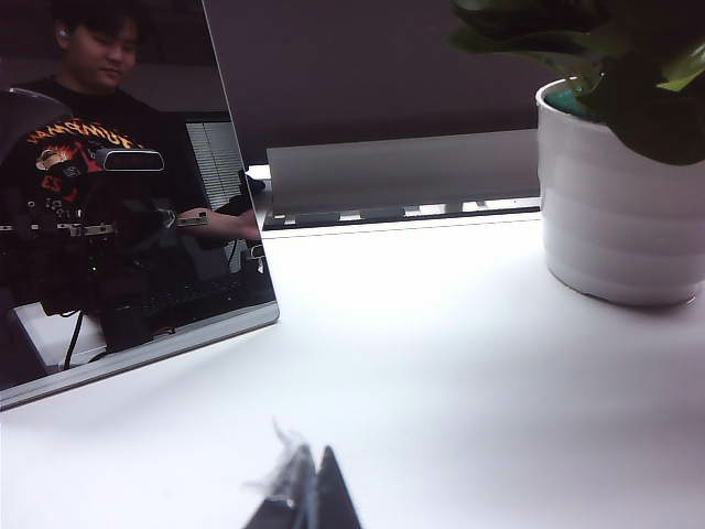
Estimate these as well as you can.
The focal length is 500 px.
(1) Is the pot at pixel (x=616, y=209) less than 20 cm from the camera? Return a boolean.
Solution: false
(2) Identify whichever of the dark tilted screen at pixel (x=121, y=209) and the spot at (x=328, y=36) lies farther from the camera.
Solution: the spot at (x=328, y=36)
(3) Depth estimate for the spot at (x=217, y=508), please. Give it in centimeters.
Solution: 23.9 cm
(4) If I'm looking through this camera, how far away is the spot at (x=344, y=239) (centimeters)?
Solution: 46.6 cm
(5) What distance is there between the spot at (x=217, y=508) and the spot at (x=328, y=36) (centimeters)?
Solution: 41.6 cm
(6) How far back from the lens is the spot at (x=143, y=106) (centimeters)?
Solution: 29.5 cm
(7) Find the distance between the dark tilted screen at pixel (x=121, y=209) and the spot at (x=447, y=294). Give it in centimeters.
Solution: 23.0 cm
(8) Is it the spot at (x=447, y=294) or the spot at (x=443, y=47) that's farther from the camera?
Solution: the spot at (x=443, y=47)
